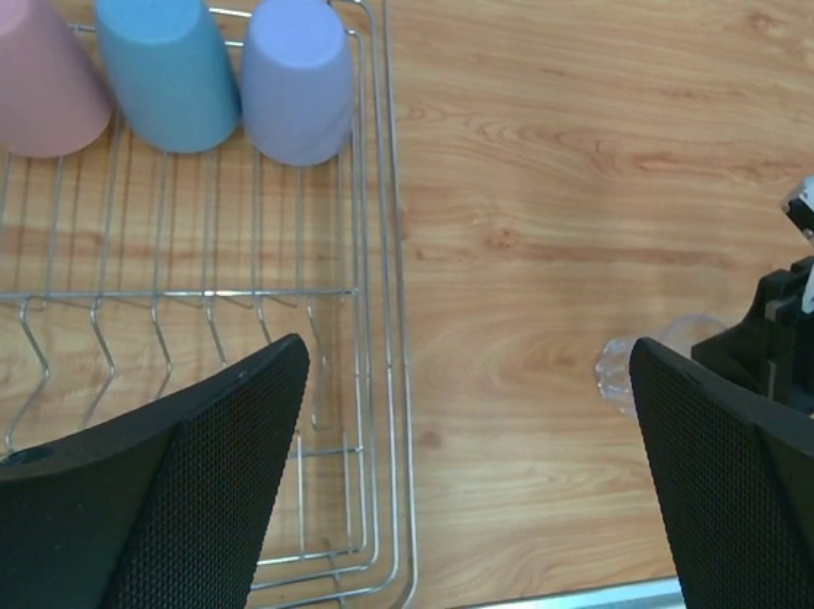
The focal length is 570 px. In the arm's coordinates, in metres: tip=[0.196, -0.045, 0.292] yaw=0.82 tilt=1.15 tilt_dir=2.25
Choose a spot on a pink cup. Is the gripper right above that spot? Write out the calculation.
Pink cup: pixel (51, 99)
Going straight down, the gripper lands at: (357, 389)
Gap right in the image ≈ -0.191 m
Gap up in the image ≈ 0.155 m
Image right, in the arm's axes = (cos(yaw), sin(yaw)) = (cos(0.82), sin(0.82)) = (0.682, 0.731)
Image up, in the arm's axes = (-sin(yaw), cos(yaw)) = (-0.731, 0.682)
Move = gap right × image right + gap up × image up = -0.191 × (0.682, 0.731) + 0.155 × (-0.731, 0.682) = (-0.244, -0.034) m
Goal = tip + move = (0.196, -0.045) + (-0.244, -0.034) = (-0.048, -0.079) m
Length of the move = √((-0.244)² + (-0.034)²) = 0.246 m
Lined up (within 0.02 m)? 0.246 ≥ 0.02, so no
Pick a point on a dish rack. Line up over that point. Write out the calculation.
Dish rack: pixel (149, 265)
Going straight down, the gripper lands at: (357, 389)
Gap right in the image ≈ -0.148 m
Gap up in the image ≈ 0.081 m
Image right, in the arm's axes = (cos(yaw), sin(yaw)) = (cos(0.82), sin(0.82)) = (0.682, 0.731)
Image up, in the arm's axes = (-sin(yaw), cos(yaw)) = (-0.731, 0.682)
Move = gap right × image right + gap up × image up = -0.148 × (0.682, 0.731) + 0.081 × (-0.731, 0.682) = (-0.160, -0.053) m
Goal = tip + move = (0.196, -0.045) + (-0.160, -0.053) = (0.036, -0.098) m
Length of the move = √((-0.160)² + (-0.053)²) = 0.169 m
Lined up before moving (within 0.02 m)? 0.169 ≥ 0.02, so no
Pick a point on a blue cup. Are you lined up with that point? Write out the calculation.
Blue cup: pixel (162, 48)
Going straight down, the gripper lands at: (357, 389)
Gap right in the image ≈ -0.126 m
Gap up in the image ≈ 0.170 m
Image right, in the arm's axes = (cos(yaw), sin(yaw)) = (cos(0.82), sin(0.82)) = (0.682, 0.731)
Image up, in the arm's axes = (-sin(yaw), cos(yaw)) = (-0.731, 0.682)
Move = gap right × image right + gap up × image up = -0.126 × (0.682, 0.731) + 0.170 × (-0.731, 0.682) = (-0.210, 0.024) m
Goal = tip + move = (0.196, -0.045) + (-0.210, 0.024) = (-0.014, -0.021) m
Length of the move = √((-0.210)² + 0.024²) = 0.211 m
Lined up (within 0.02 m)? 0.211 ≥ 0.02, so no
